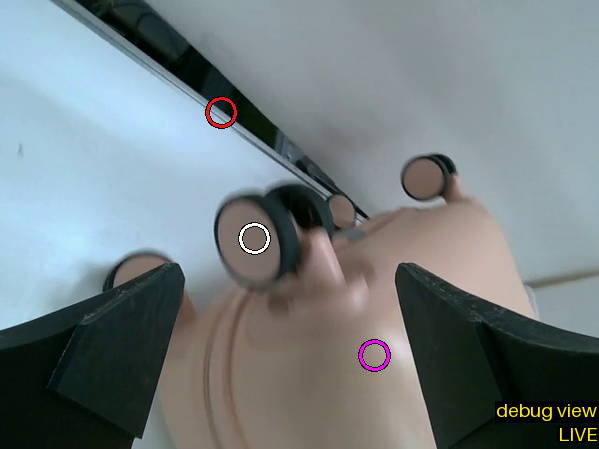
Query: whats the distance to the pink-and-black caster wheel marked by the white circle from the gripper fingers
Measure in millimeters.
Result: Approx. 30 millimeters
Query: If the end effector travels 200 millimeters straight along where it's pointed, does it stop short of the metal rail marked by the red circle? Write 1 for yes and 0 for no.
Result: 1
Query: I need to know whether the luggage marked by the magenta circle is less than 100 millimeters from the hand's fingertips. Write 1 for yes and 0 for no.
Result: 1
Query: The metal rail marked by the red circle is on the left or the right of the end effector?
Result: Left
